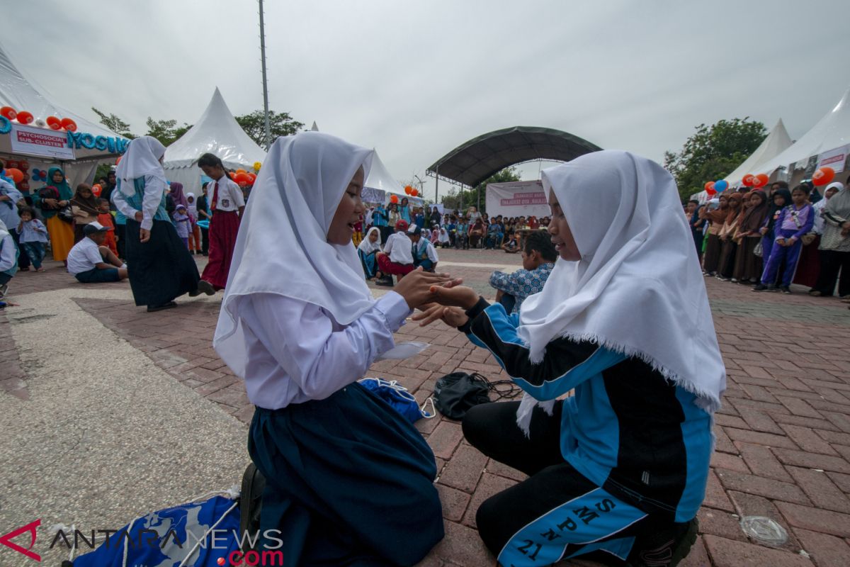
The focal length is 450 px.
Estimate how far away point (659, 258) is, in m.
1.15
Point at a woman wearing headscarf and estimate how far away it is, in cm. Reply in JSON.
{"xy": [153, 231], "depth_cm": 361.4}
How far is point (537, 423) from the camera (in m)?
1.45
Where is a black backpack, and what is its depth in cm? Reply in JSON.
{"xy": [467, 393], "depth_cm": 208.6}
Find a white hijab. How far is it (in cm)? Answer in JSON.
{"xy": [627, 276], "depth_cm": 113.0}
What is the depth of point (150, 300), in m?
3.66
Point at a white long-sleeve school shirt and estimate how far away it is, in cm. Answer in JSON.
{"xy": [310, 348], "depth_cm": 110.7}
